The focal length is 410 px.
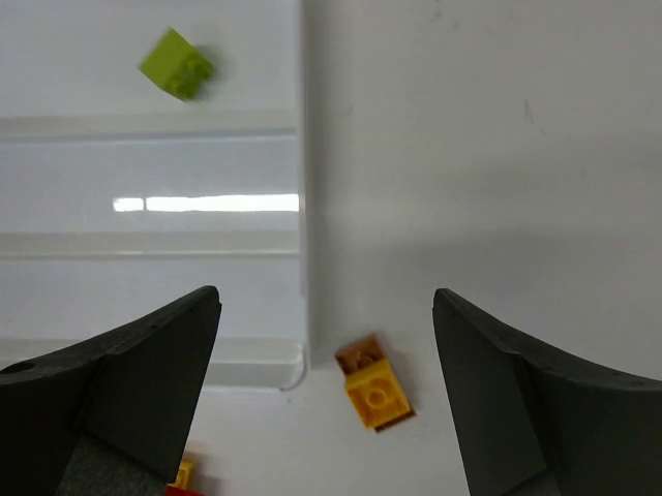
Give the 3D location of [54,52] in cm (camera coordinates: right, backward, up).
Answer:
(-19.4, -27.3, 13.1)

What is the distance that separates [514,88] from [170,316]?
25.2cm

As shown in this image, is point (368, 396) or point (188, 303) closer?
point (188, 303)

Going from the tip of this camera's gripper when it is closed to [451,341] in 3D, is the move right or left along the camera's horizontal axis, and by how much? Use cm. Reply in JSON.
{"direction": "right", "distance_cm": 4.0}

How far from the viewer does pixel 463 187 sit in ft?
0.890

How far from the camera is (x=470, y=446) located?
4.23 inches

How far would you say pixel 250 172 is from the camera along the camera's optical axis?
27.4 centimetres

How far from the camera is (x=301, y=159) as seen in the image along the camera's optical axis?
270 mm

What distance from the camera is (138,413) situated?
9.2 centimetres

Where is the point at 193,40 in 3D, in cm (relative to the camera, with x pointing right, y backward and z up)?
(-9.7, -26.7, 13.6)

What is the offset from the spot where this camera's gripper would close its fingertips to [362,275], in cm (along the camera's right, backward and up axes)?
(2.1, -13.2, -0.2)

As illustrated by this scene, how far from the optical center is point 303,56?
0.870 feet

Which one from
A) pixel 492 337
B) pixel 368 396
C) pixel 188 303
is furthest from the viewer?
pixel 368 396

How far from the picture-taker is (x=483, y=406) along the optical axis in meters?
0.097

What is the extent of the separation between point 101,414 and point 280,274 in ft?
0.664

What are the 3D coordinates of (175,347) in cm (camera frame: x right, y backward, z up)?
(-4.6, -11.3, -2.9)

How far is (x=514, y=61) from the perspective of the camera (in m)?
0.261

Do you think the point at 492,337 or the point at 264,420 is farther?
the point at 264,420

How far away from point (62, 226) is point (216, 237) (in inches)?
4.42

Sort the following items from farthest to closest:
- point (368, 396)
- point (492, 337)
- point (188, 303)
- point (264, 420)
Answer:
point (264, 420) → point (368, 396) → point (188, 303) → point (492, 337)

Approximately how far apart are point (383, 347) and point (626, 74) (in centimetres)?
24.0

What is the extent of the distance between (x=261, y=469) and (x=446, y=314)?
243 mm

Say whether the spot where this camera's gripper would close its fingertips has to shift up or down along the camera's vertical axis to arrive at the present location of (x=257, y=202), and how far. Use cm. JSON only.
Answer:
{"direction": "up", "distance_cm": 4.8}

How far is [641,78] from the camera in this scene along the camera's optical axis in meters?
0.258

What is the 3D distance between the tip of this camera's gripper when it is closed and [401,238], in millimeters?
138

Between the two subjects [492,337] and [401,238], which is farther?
[401,238]

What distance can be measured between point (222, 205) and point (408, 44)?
162mm
